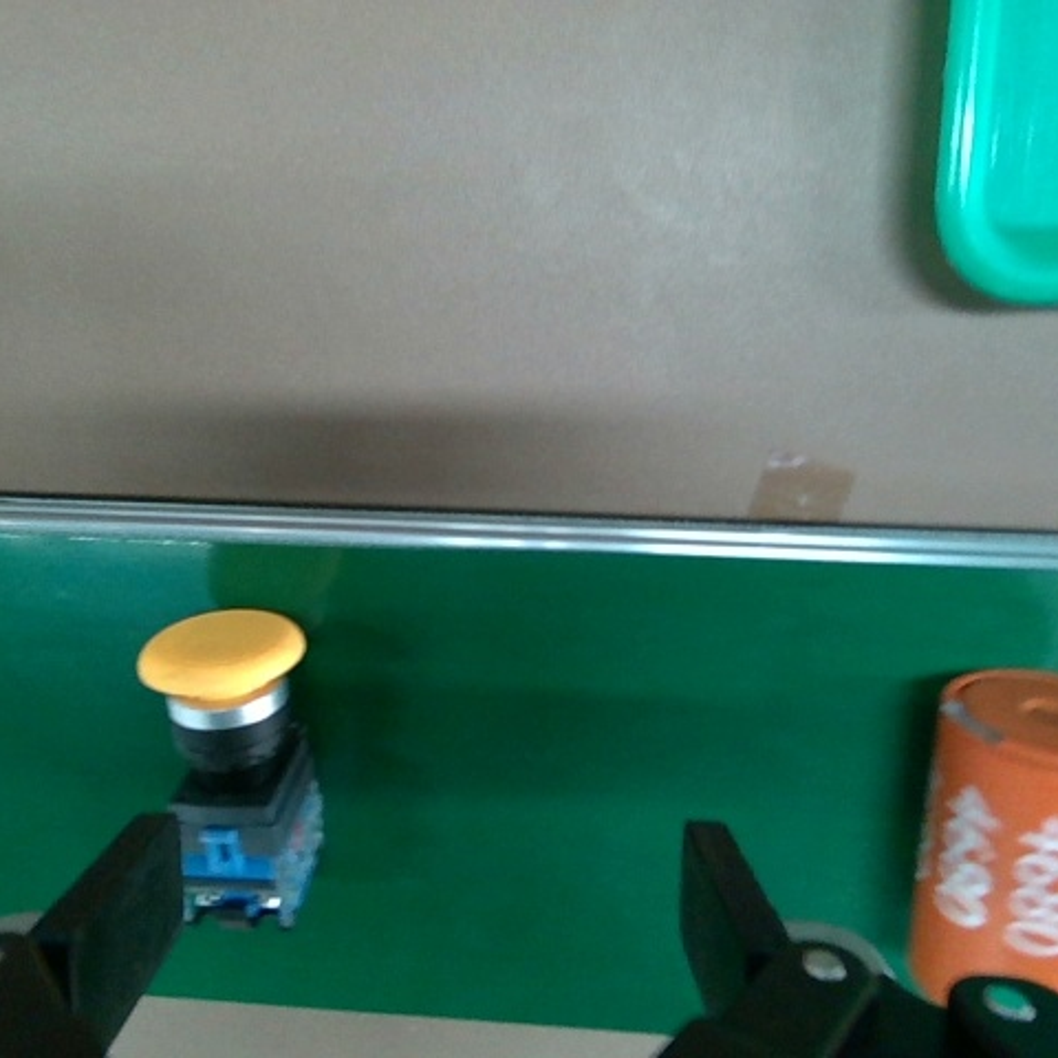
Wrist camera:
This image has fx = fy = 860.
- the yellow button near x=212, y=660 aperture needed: 3.9 cm.
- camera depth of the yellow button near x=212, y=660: 20.6 cm.
